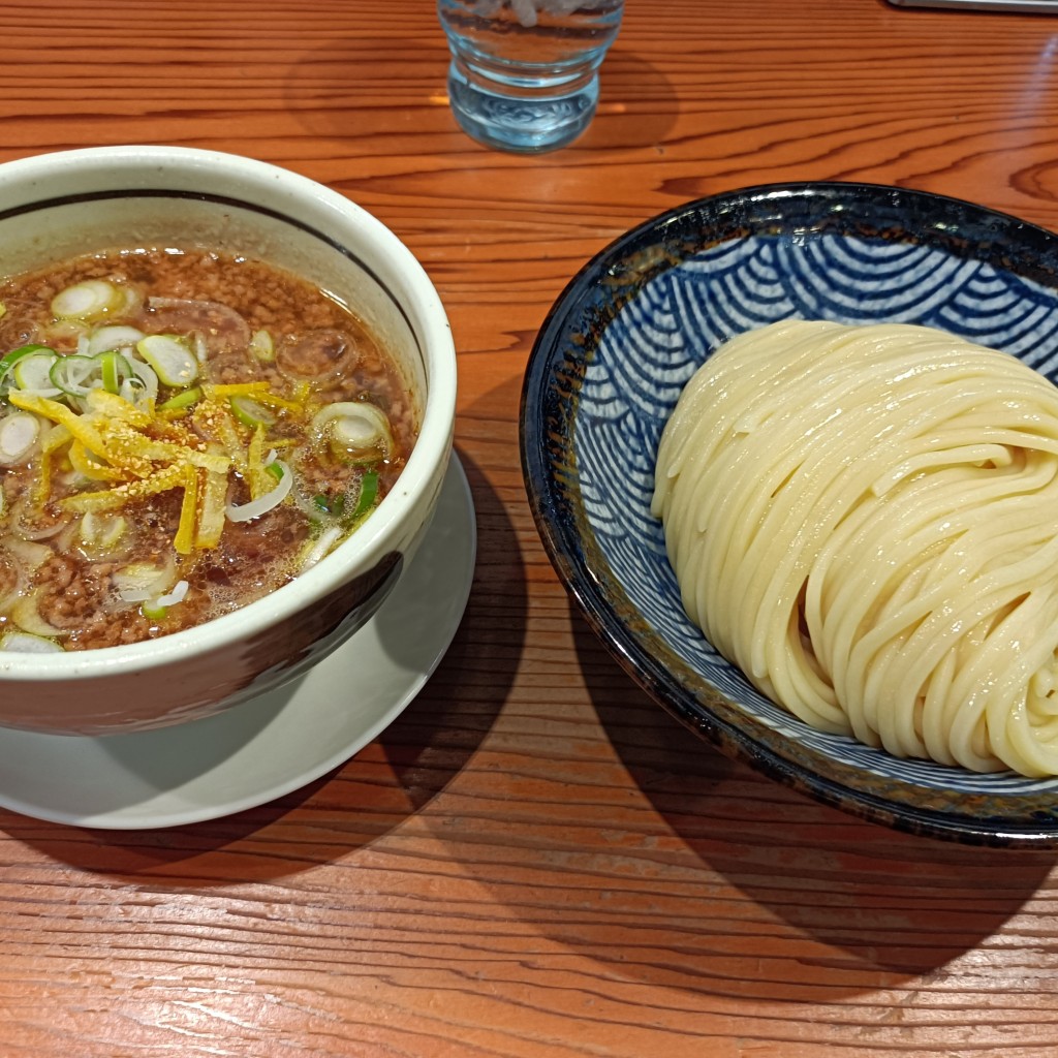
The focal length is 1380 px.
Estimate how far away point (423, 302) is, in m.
0.36
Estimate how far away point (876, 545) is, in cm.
38.8
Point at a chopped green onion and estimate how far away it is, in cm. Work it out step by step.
Position in the image: (355, 431)
Edges: (315, 413), (394, 446)
Apparent span = sqrt((394 - 315)**2 + (446 - 413)**2) = 86 px
Real span ~ 2.3 cm
Depth = focal length * real span / apparent span = 1380 * 2.3 / 86 = 36.9 cm
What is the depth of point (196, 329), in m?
0.40
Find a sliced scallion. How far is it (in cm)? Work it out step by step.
Position in the image: (88, 300)
Edges: (52, 306), (125, 294)
Apparent span = sqrt((125 - 52)**2 + (306 - 294)**2) = 74 px
Real span ~ 2.2 cm
Depth = focal length * real span / apparent span = 1380 * 2.2 / 74 = 41.0 cm
